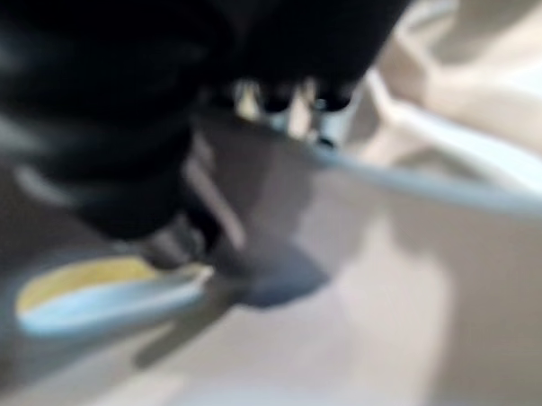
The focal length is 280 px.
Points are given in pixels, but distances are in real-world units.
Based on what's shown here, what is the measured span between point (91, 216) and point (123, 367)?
90 mm

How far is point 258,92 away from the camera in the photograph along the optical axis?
114 mm

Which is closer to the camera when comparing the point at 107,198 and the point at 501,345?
the point at 107,198

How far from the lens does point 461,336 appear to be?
0.128m

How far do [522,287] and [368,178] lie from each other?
0.081 m

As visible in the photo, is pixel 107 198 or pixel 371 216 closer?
pixel 107 198

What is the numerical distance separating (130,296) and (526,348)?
172 mm

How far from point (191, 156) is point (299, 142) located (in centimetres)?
4.1

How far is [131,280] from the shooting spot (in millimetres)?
122

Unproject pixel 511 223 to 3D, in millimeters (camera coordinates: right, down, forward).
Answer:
(99, 8, 122)

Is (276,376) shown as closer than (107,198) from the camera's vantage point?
No

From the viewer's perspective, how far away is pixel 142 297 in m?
0.123

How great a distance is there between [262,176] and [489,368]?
13.0 cm

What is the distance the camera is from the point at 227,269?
0.124 m

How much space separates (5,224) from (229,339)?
0.343 ft

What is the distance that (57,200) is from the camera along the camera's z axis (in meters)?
0.063

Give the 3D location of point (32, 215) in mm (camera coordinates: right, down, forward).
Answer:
(-94, 5, 108)

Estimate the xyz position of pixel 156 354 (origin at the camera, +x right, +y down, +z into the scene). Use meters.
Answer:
(-0.052, 0.068, 0.124)

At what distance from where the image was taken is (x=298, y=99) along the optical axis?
0.193 metres

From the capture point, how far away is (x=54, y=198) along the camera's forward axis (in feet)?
0.206

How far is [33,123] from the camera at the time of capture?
0.048 metres
